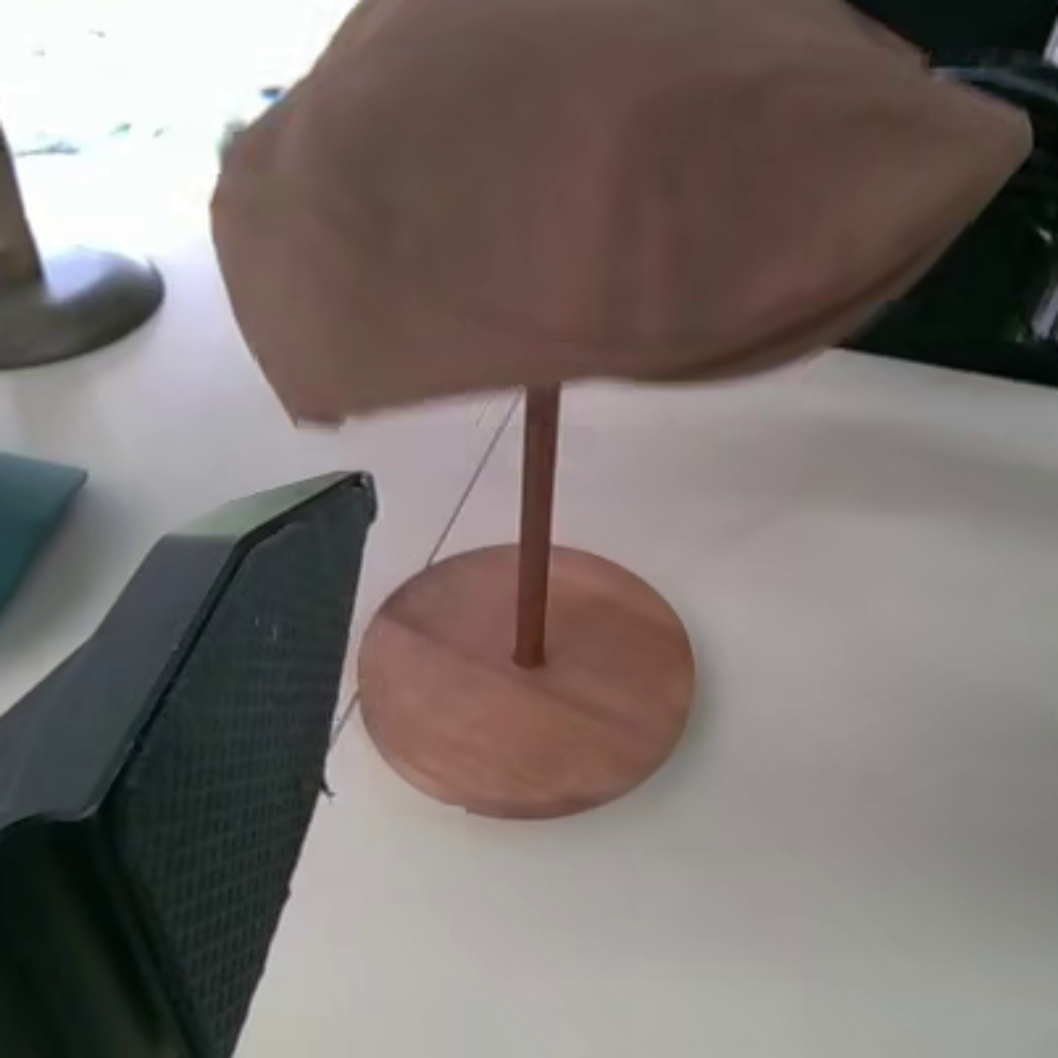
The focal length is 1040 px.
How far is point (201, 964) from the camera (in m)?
0.066
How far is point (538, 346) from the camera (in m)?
0.252
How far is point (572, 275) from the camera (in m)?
0.247
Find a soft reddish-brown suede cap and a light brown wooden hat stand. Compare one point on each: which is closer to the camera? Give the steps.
Soft reddish-brown suede cap: pixel (577, 151), depth ~ 24.5 cm
Light brown wooden hat stand: pixel (525, 669), depth ~ 42.2 cm
Compare the depths: 24.5 < 42.2
Answer: soft reddish-brown suede cap
